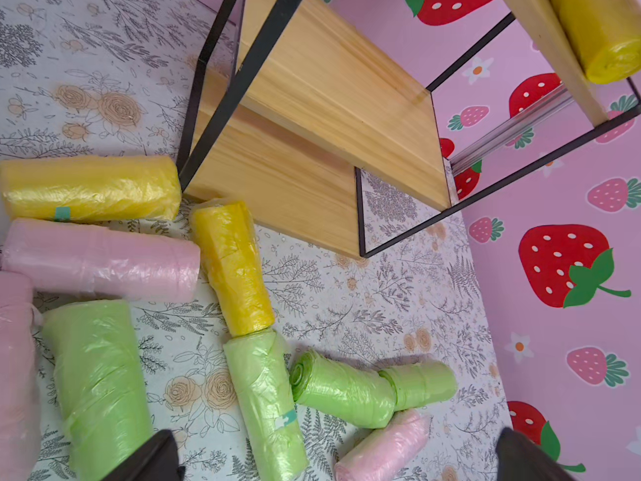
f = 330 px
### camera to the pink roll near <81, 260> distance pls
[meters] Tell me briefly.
From the lens, the pink roll near <81, 260> is about 0.269 meters away.

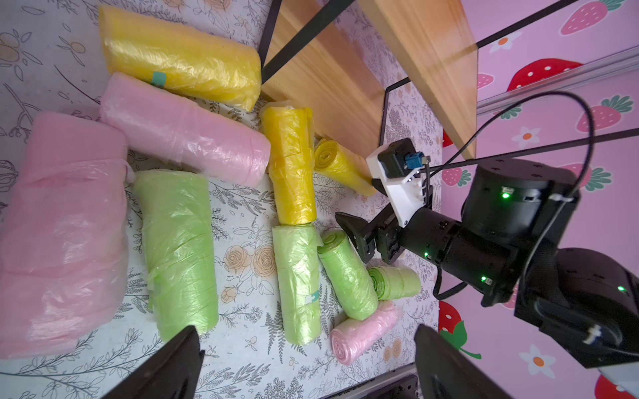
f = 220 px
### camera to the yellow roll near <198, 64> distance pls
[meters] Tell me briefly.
From the lens, the yellow roll near <198, 64> is about 0.208 meters away.

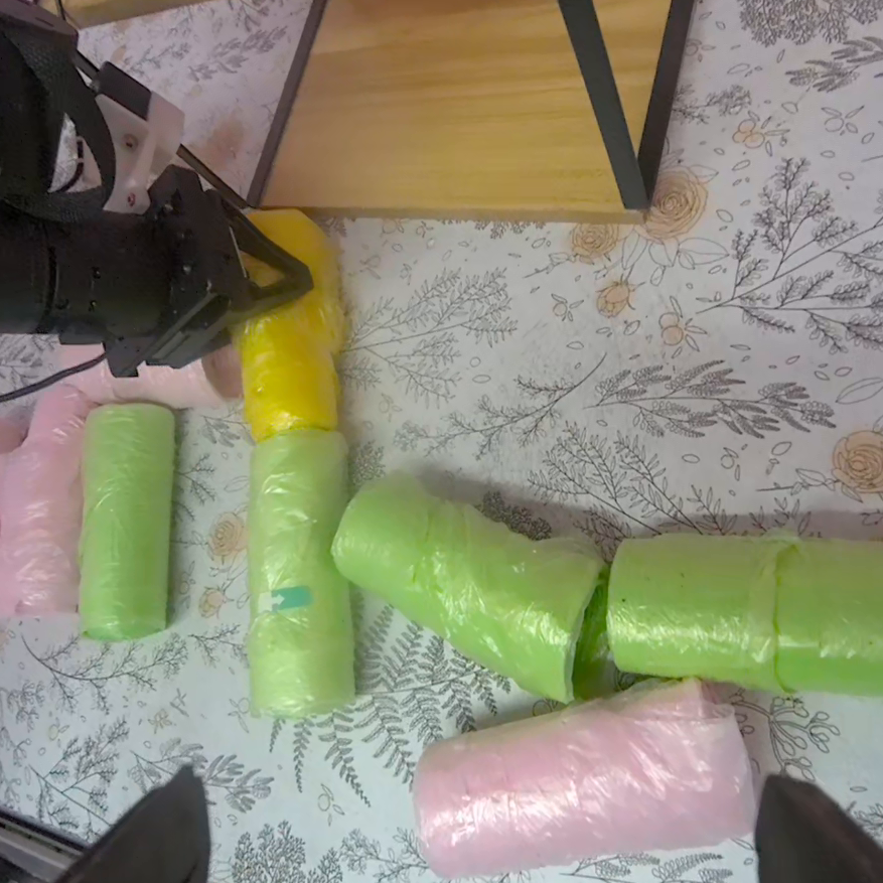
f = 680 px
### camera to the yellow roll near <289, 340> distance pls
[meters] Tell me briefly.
From the lens, the yellow roll near <289, 340> is about 0.392 meters away.

